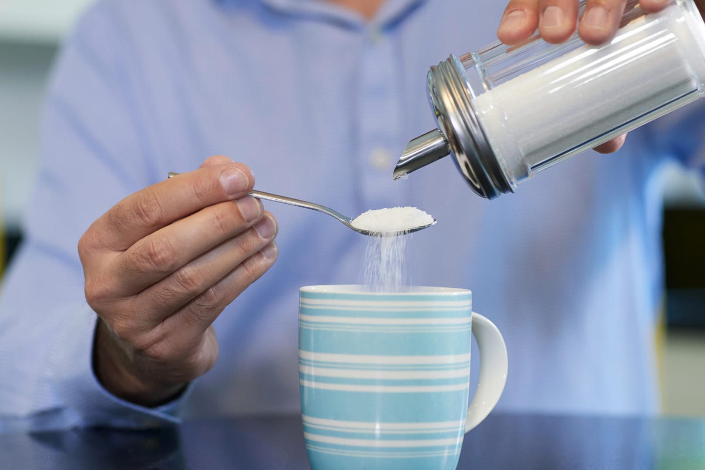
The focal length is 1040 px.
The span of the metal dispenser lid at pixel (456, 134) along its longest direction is 6.9 cm.
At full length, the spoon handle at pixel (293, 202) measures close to 9.4 cm.
